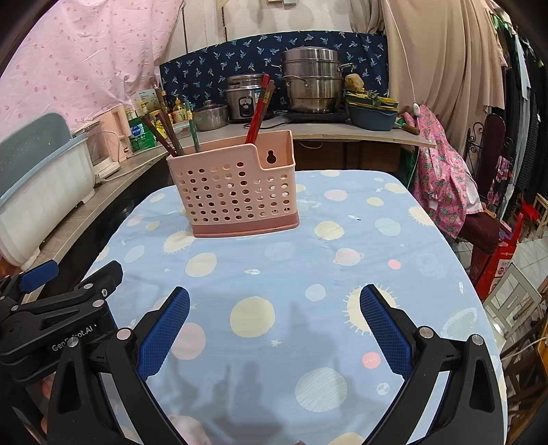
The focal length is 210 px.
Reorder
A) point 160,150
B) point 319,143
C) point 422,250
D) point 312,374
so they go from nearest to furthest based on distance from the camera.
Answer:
point 312,374 → point 422,250 → point 160,150 → point 319,143

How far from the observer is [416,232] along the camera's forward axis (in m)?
0.30

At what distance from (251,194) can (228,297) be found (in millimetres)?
148

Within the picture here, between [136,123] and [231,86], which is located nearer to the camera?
[136,123]

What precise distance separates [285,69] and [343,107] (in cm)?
33.1

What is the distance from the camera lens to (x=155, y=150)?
0.71 m

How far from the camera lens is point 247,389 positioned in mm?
162

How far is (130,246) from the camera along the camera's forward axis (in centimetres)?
34.9

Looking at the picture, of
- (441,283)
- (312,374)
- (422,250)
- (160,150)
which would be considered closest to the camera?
(312,374)

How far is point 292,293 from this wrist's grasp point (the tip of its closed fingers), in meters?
0.13

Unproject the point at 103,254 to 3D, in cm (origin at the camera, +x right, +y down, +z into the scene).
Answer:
(-36.2, 5.2, 33.6)

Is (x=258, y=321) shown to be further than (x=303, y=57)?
No

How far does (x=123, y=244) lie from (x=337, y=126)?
0.87 meters

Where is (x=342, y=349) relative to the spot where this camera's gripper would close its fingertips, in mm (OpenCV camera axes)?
(67, 85, 55)

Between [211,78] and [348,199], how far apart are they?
48.00 inches

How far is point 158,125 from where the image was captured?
36.83 inches

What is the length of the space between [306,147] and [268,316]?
73.1 cm

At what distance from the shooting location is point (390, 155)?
803mm

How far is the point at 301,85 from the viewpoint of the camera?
29.77 inches

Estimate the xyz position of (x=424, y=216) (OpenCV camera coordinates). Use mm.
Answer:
(283, -25, 329)

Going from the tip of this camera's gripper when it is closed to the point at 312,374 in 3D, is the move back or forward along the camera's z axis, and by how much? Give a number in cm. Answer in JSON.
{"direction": "forward", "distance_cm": 4.0}

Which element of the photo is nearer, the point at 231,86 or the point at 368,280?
the point at 368,280

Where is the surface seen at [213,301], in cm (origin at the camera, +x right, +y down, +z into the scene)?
(-7.7, 8.9, 24.8)

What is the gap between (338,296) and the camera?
236 mm

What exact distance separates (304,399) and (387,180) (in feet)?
1.56

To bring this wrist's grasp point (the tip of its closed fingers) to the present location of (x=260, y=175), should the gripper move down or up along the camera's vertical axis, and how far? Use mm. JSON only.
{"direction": "up", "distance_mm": 113}

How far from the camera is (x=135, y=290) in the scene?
266 millimetres
